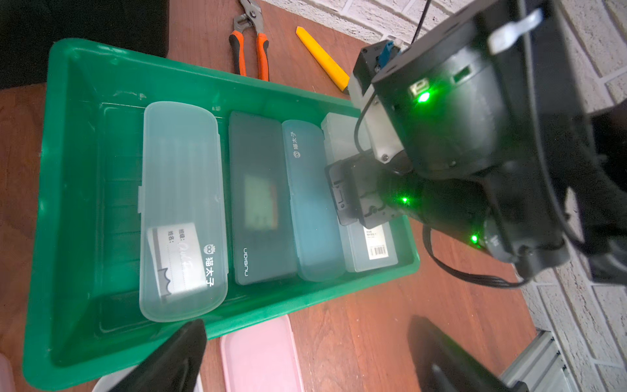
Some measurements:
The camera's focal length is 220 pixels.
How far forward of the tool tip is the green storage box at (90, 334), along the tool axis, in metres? approximately 0.050 metres
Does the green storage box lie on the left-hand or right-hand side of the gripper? left
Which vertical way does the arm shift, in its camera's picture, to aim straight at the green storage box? down
